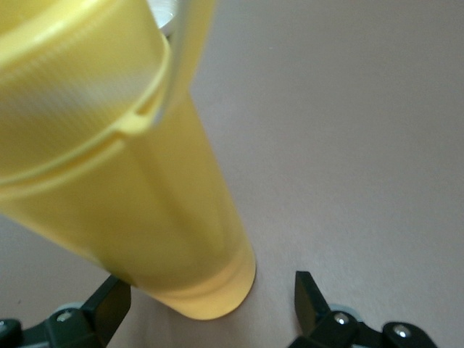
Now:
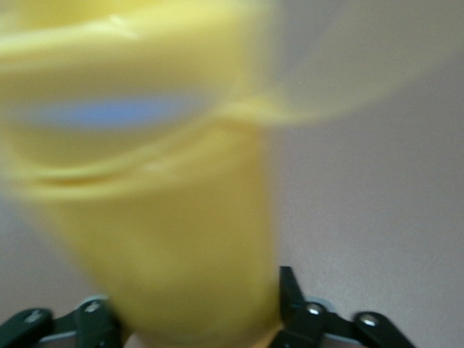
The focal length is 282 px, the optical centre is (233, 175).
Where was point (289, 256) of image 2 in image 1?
[266, 181]
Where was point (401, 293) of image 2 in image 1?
[358, 196]
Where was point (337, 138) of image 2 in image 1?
[303, 87]
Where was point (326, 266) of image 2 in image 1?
[297, 184]
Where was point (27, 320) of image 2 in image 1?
on the gripper
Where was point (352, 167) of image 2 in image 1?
[317, 107]
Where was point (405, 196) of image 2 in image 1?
[361, 124]
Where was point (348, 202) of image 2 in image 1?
[314, 135]
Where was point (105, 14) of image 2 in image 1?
out of view
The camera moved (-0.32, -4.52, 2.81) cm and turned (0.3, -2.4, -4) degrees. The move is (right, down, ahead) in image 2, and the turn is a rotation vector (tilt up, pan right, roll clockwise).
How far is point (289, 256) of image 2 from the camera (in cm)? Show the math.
Same point in image 1: (266, 181)
Lens distortion: small
Corrected for the turn = (266, 181) rotated by (-0.3, 2.4, 4) degrees = (277, 185)
Parallax in y = 185 - 256 = -71 px
Pixels from centre = 185 - 175 = 10 px
Depth = (focal length * move down - pixels from centre * move ahead) / parallax = (282 * (-4.52) - 10 * 2.81) / (-71) = (-1274.64 - 28.1) / (-71) = -1302.74 / (-71) = 18.3 cm
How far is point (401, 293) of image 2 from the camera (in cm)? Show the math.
Same point in image 1: (358, 196)
Lens distortion: small
Corrected for the turn = (358, 196) rotated by (-0.3, 2.4, 4) degrees = (371, 207)
Parallax in y = 207 - 293 = -86 px
Pixels from centre = 207 - 175 = 32 px
Depth = (focal length * move down - pixels from centre * move ahead) / parallax = (282 * (-4.52) - 32 * 2.81) / (-86) = (-1274.64 - 89.92) / (-86) = -1364.56 / (-86) = 15.9 cm
